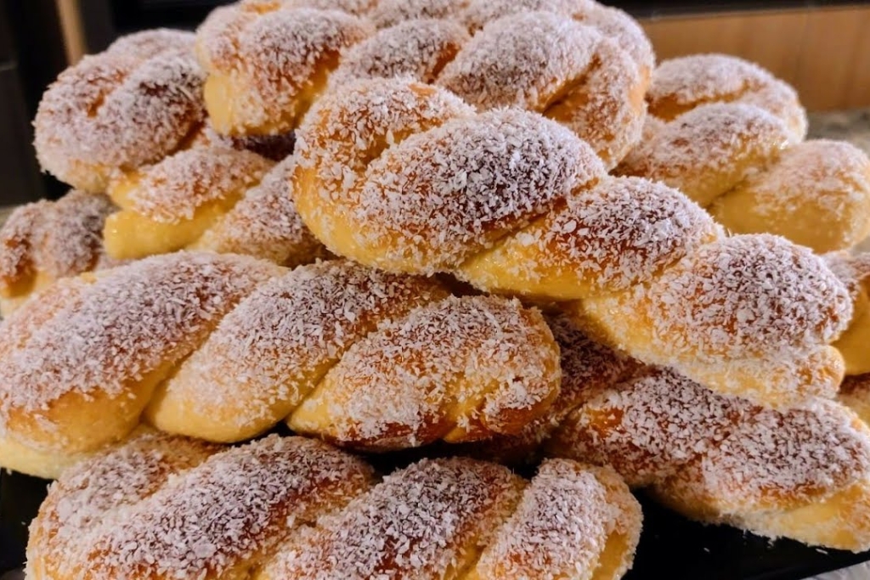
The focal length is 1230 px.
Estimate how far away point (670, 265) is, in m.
0.313
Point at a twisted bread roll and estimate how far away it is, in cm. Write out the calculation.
Location: (564, 237)
Edge pixels: (298, 132), (842, 363)
Span in pixels = √((842 − 298)² + (363 − 132)²) = 591 px
True span ≈ 15.0 cm
Depth = focal length × true span / span in pixels = 1230 × 15.0 / 591 = 31.2 cm
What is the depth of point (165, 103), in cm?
39.2
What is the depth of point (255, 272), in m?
0.341
